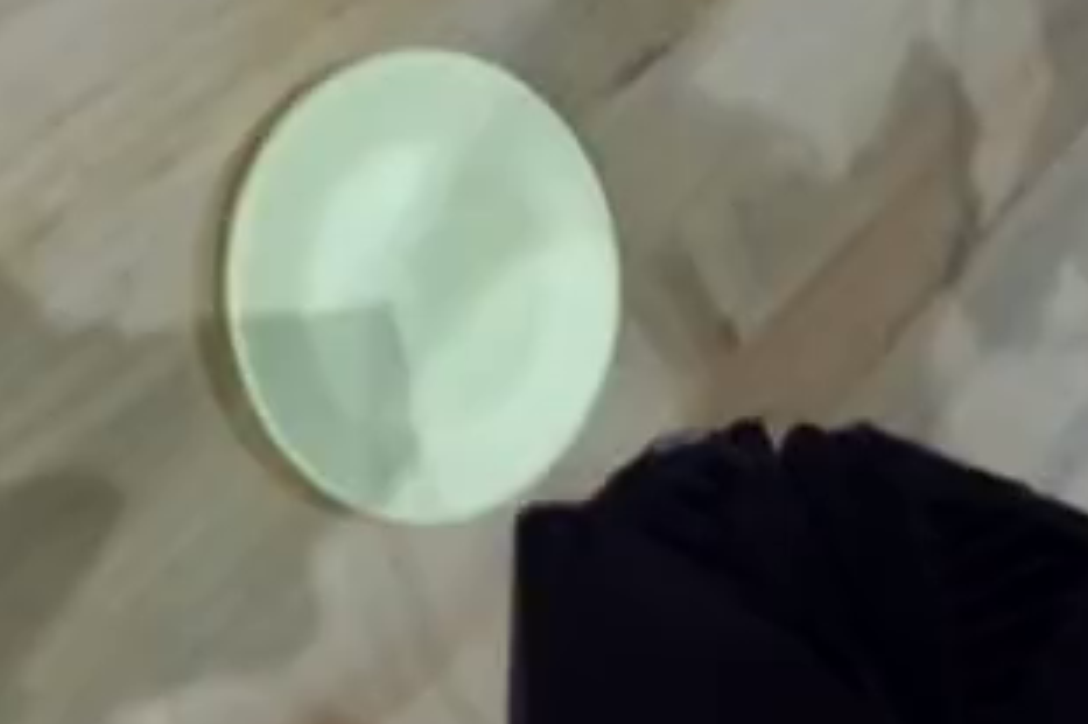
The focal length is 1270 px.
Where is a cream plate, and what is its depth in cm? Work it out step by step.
Position in the image: (418, 274)
Edge pixels: (421, 50), (421, 522)
Size in the image = 522 − 50 = 472 px
Real size ≈ 11.5 cm
Distance from the camera = focal length × real size ÷ size in the image = 1270 × 11.5 ÷ 472 = 30.9 cm
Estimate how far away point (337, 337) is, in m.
0.30
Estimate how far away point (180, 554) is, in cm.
28.5
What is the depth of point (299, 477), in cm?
30.2
